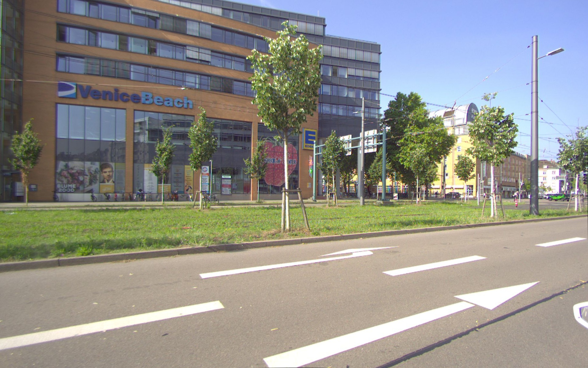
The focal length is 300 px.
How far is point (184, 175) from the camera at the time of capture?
38.0 metres

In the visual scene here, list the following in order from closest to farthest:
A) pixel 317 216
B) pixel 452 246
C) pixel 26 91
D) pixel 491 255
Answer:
pixel 491 255, pixel 452 246, pixel 317 216, pixel 26 91

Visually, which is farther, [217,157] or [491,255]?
[217,157]

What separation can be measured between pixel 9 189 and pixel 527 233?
4208cm

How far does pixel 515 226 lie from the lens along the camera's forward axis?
38.1ft

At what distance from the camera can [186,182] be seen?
1500 inches

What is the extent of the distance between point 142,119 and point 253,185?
51.2ft

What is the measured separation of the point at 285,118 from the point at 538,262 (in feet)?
22.9

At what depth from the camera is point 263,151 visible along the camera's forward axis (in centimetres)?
3501

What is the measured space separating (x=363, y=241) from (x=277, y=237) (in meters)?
2.32

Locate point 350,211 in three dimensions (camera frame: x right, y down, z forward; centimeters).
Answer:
(348, 152, 1928)

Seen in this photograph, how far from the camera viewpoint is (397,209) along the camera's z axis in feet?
70.1

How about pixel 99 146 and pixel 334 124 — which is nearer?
pixel 99 146

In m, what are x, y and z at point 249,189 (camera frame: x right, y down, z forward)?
(-6.42, 0.47, 41.69)

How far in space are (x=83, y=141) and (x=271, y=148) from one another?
22.5 meters

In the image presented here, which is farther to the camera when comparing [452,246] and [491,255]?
[452,246]

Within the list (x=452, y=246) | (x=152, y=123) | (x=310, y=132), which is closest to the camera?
(x=452, y=246)

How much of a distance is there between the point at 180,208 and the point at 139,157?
21211 mm

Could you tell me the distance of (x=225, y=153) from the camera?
4028cm

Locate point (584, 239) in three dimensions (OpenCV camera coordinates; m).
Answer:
(8.34, 1.50, 8.74)

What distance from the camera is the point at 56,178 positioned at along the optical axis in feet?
109

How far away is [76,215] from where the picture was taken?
1437 centimetres

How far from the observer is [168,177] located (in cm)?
3730
